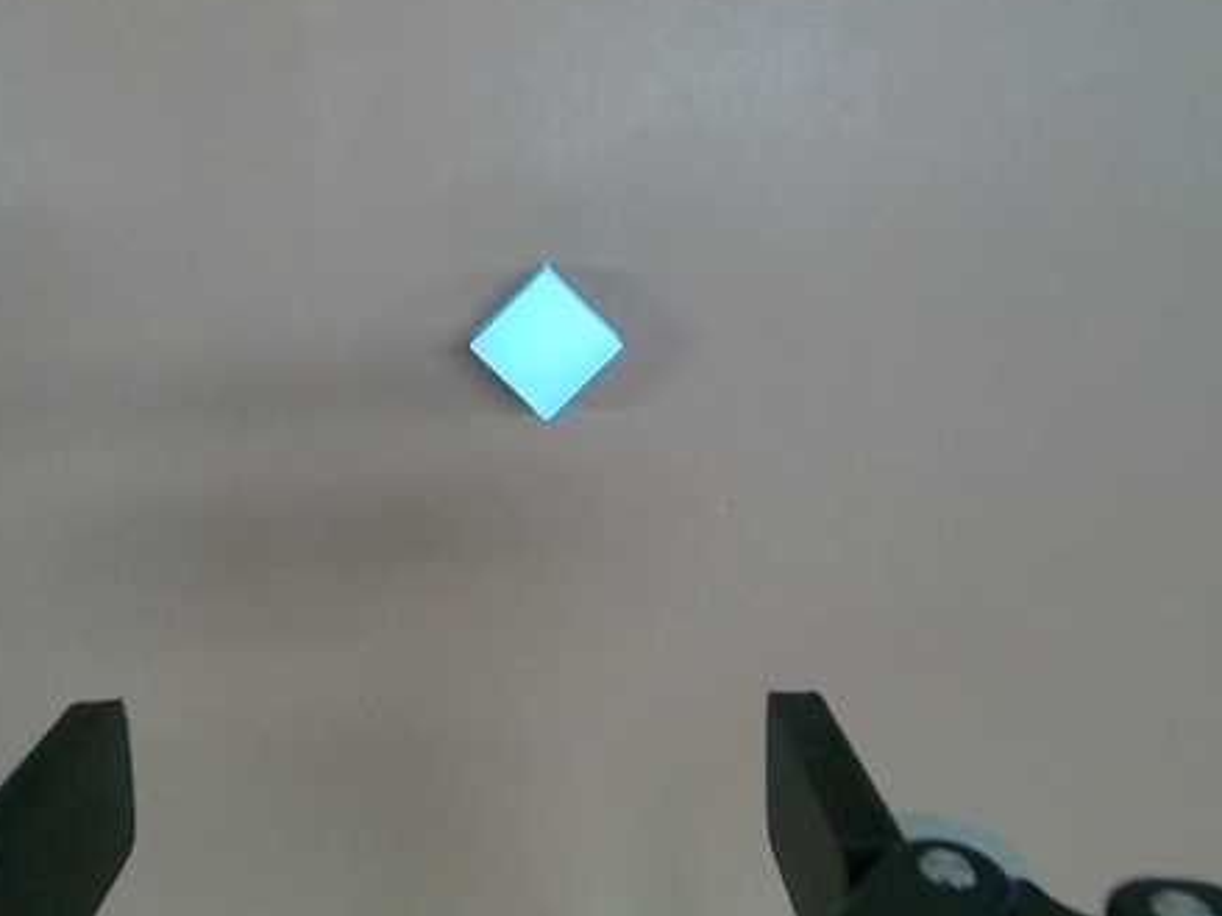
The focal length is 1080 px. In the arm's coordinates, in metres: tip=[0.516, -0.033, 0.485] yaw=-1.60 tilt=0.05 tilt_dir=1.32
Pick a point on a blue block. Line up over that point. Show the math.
Blue block: pixel (544, 343)
Where the gripper would land: (536, 348)
Gap right in the picture ~ 0.004 m
Gap up in the picture ~ 0.003 m
Picture right, in the arm's axes = (cos(yaw), sin(yaw)) = (cos(-1.60), sin(-1.60)) = (-0.029, -1.000)
Picture up, in the arm's axes = (-sin(yaw), cos(yaw)) = (1.000, -0.029)
Move = gap right * picture right + gap up * picture up = 0.004 * (-0.029, -1.000) + 0.003 * (1.000, -0.029) = (0.003, -0.004) m
Target = tip + move = (0.516, -0.033) + (0.003, -0.004) = (0.519, -0.037) m
Distance to move = sqrt(0.003**2 + (-0.004)**2) = 0.005 m
Already lined up (within 0.02 m)? 0.005 < 0.02, so yes
